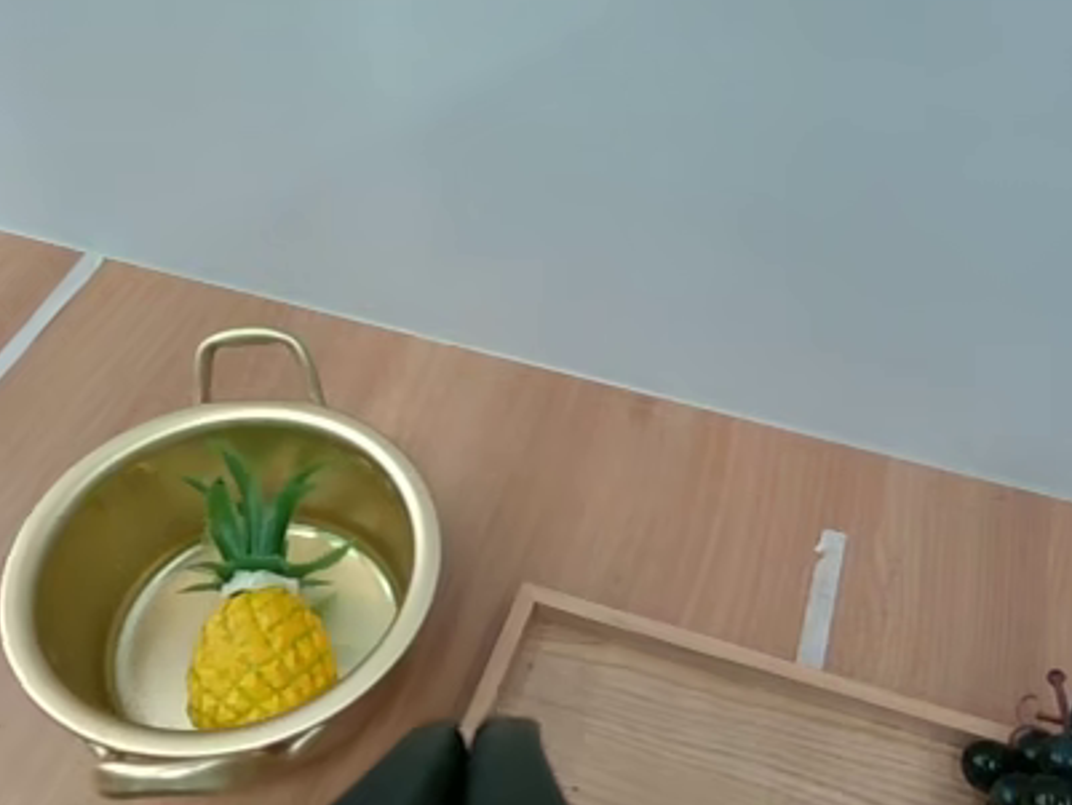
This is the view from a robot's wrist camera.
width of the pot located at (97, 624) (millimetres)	161
